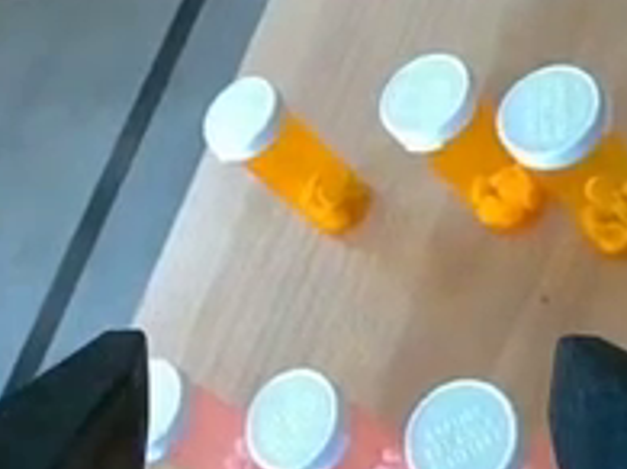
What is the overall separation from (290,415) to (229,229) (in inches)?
5.46

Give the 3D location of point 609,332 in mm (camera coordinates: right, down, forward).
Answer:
(80, 26, 286)

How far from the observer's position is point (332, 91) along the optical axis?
15.35 inches

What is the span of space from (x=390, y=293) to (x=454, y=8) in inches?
4.42

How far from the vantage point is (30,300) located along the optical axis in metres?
2.107

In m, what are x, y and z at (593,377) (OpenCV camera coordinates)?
(0.026, 0.013, 0.098)

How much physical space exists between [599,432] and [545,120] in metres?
0.168

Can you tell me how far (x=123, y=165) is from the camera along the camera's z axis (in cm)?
214.4

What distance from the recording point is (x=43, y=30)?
2581 mm

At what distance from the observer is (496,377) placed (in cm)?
29.9

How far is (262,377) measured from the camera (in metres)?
0.344

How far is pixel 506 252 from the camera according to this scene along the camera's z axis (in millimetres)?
316

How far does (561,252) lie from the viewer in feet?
1.003

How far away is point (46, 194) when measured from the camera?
2.247m

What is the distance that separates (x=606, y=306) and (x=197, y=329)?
14.6 centimetres

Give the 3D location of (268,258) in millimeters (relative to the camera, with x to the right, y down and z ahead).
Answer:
(-16, 8, 368)

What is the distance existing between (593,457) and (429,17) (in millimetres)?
299

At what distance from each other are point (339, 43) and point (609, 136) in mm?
168
